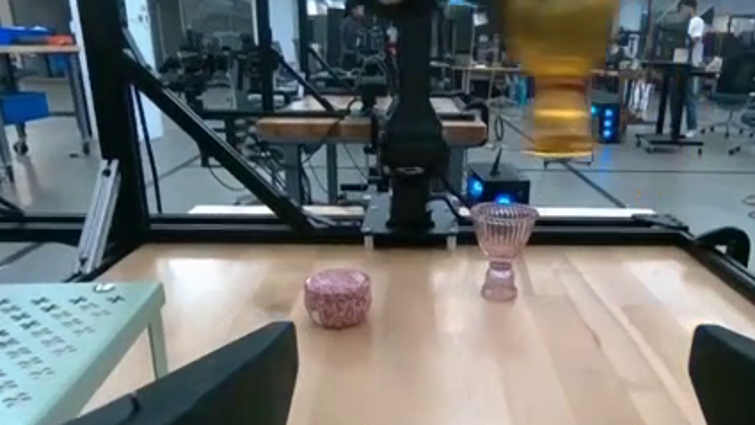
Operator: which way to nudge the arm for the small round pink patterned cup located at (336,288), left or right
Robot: Should be left.
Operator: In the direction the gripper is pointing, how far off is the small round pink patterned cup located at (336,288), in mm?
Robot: 382 mm forward.
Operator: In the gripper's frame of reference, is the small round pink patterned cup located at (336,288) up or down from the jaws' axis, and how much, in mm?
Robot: Shift 159 mm down.
